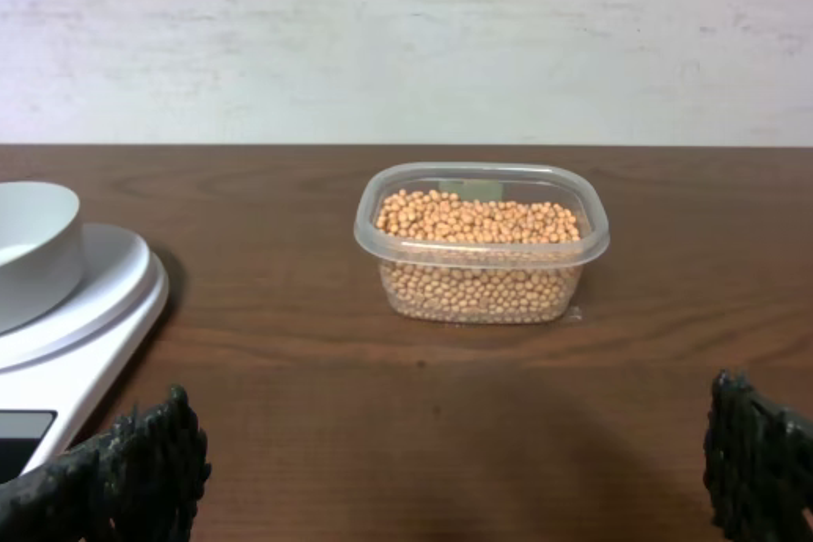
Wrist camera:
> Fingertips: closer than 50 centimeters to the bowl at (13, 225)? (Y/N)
Y
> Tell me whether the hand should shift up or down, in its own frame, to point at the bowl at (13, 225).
In the gripper's frame, pointing straight at the bowl at (13, 225) requires the gripper to move down.
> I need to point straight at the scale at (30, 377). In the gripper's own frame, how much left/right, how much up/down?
It's 8.9 inches left and 4.1 inches down in the gripper's frame.
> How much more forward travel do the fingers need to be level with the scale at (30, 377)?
5.9 inches or so.
